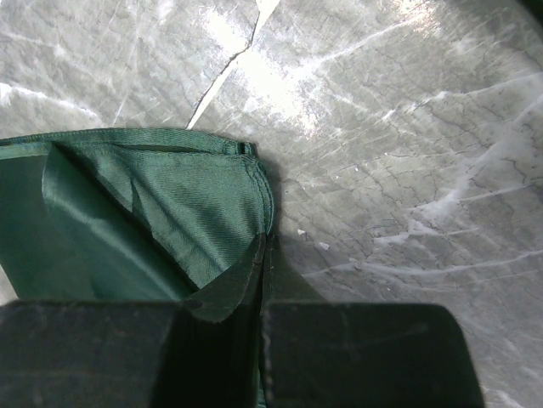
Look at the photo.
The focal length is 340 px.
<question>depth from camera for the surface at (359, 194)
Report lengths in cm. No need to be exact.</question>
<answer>13</answer>
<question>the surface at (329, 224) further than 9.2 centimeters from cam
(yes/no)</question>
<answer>Yes.</answer>
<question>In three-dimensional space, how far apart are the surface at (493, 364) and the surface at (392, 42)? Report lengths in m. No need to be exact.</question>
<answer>0.12</answer>
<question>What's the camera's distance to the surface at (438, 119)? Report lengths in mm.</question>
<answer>105</answer>
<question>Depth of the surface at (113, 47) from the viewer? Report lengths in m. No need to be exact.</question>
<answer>0.16</answer>
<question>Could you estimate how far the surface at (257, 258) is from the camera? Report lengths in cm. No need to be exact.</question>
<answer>11</answer>
